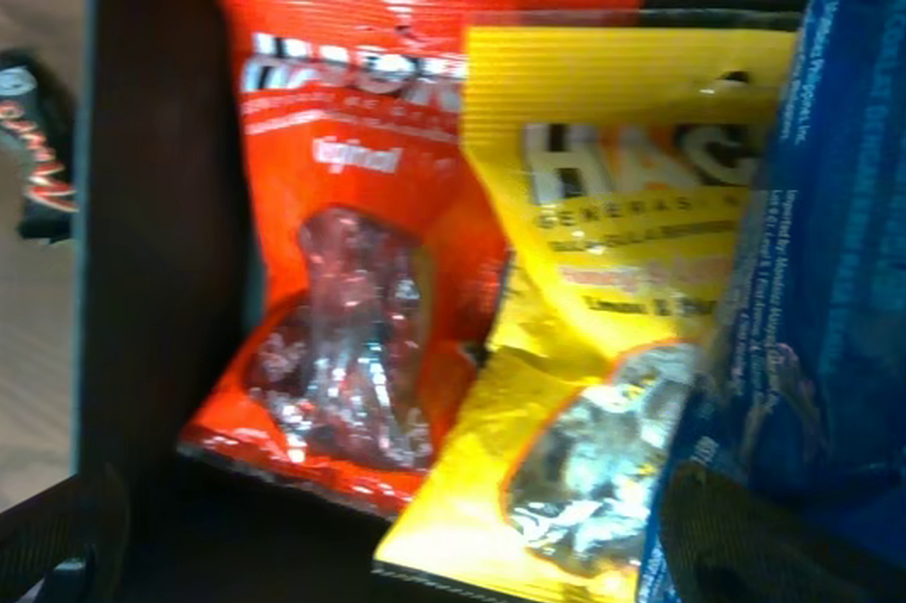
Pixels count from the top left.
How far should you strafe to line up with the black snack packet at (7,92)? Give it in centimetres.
15.0 cm left or so.
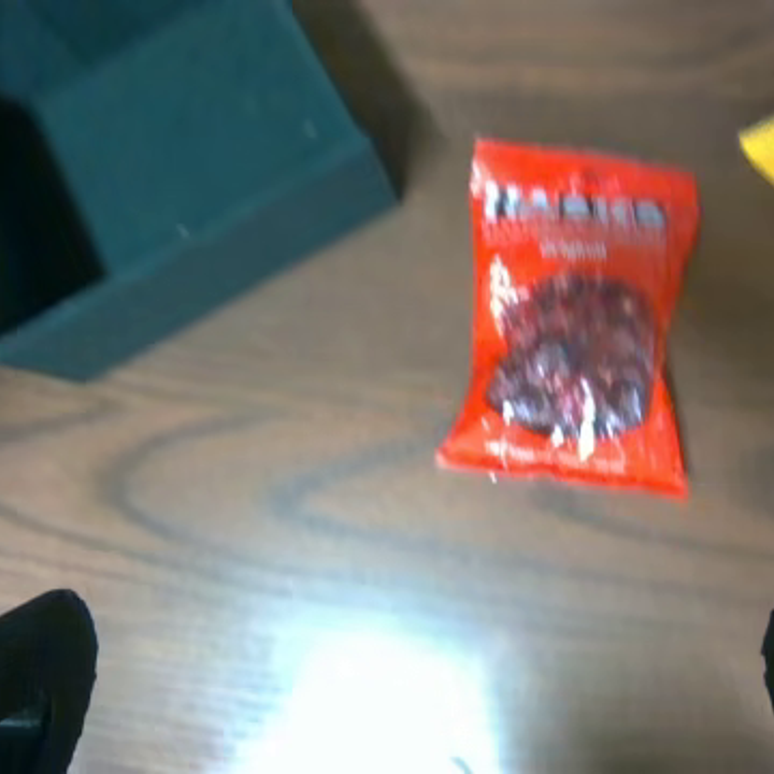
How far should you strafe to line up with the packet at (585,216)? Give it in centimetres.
7.6 cm right or so.
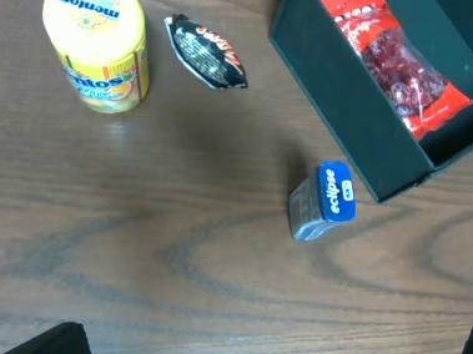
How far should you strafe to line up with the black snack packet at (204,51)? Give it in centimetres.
5.6 cm left or so.
